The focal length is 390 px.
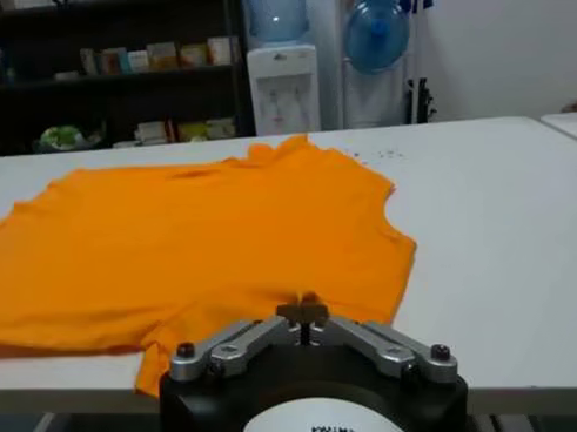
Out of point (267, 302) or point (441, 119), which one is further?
point (441, 119)

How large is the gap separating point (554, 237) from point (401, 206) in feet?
0.515

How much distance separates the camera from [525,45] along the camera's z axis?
6.288 ft

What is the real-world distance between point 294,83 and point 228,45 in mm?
365

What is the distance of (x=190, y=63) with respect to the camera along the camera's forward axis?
192.5 centimetres

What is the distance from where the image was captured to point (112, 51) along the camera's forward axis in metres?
1.956

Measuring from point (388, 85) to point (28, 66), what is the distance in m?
1.947

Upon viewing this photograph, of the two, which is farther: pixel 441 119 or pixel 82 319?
pixel 441 119

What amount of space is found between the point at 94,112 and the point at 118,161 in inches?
65.26

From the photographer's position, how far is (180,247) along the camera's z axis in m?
0.426

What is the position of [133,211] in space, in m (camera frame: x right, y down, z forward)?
(-0.213, -0.006, 0.522)

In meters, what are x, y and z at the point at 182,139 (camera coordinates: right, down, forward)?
(-0.578, -0.419, 2.085)

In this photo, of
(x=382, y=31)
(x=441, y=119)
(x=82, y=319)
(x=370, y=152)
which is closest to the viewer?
(x=82, y=319)

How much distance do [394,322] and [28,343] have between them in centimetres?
29.1

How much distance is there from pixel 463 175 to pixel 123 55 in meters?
1.939

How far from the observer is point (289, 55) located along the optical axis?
1.630 m

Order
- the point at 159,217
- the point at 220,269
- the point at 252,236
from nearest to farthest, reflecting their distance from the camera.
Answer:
the point at 220,269
the point at 252,236
the point at 159,217

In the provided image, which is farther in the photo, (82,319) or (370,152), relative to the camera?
(370,152)

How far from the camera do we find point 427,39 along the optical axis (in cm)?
192.9

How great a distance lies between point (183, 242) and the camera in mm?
433

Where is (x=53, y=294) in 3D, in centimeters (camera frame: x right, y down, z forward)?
(-23.0, 7.6, 36.9)

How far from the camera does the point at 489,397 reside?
0.807ft

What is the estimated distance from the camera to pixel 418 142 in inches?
26.44
